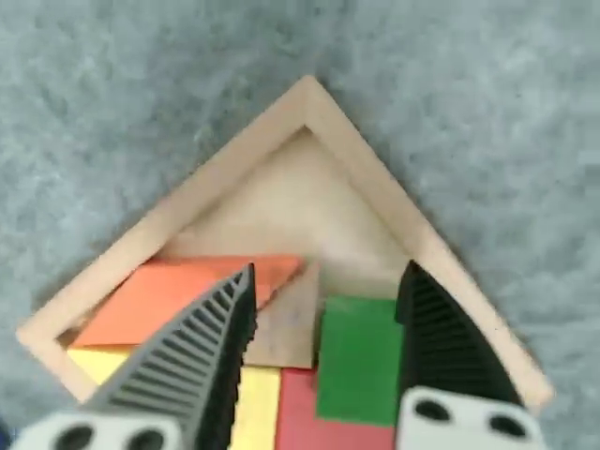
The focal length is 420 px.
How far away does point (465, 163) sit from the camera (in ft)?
0.408

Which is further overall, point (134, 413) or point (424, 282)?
point (424, 282)

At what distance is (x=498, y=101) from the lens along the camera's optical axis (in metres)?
0.120

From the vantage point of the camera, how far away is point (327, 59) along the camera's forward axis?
0.119m

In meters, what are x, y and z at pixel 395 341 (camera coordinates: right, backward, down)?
(0.027, -0.120, 0.033)

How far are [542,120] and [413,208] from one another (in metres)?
0.045

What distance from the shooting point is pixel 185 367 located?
8.8 cm

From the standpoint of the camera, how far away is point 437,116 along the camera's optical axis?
12.2 cm

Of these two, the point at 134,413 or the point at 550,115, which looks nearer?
the point at 134,413

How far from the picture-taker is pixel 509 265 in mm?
130

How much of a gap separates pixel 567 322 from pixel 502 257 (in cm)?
3.1

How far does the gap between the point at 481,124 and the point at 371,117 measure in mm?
31

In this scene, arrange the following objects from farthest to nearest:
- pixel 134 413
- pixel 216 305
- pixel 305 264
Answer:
pixel 305 264
pixel 216 305
pixel 134 413

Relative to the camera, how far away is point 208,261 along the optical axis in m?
0.130

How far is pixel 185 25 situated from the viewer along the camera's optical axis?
0.118 meters

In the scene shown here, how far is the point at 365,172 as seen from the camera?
0.388 ft

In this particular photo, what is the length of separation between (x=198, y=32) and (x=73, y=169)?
0.056 m

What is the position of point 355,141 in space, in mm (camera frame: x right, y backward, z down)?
(15, -115, -23)

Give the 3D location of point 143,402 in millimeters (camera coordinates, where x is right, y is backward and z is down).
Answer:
(-29, -80, 33)

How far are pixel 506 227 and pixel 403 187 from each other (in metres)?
0.033

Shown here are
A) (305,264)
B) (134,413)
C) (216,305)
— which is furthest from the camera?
(305,264)

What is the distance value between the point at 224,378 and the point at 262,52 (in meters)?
0.086
